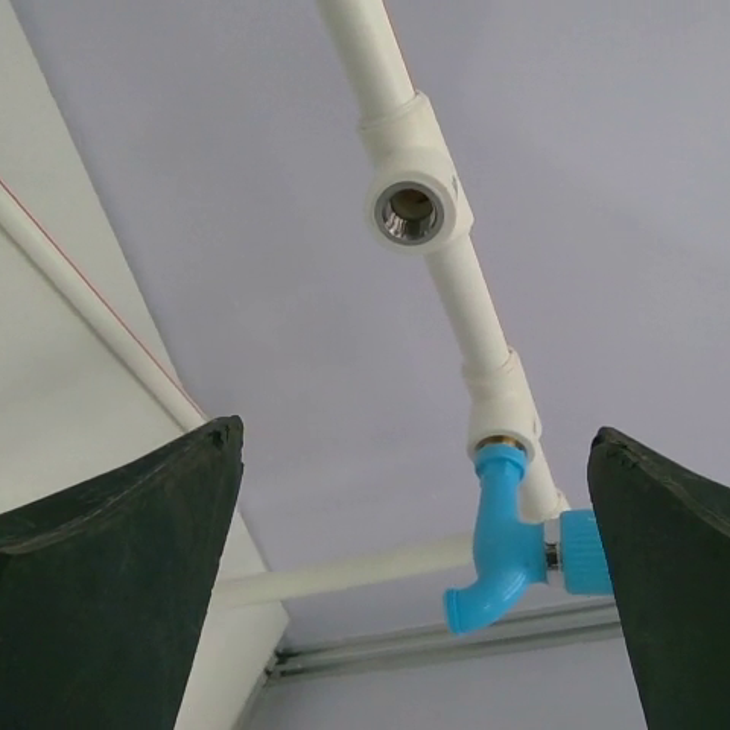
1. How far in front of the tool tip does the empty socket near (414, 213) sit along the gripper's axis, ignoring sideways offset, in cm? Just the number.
12.3
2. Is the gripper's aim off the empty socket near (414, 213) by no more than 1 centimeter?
No.
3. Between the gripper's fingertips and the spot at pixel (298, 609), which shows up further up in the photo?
The gripper's fingertips.
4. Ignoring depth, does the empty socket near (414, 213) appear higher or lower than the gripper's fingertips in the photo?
Higher.
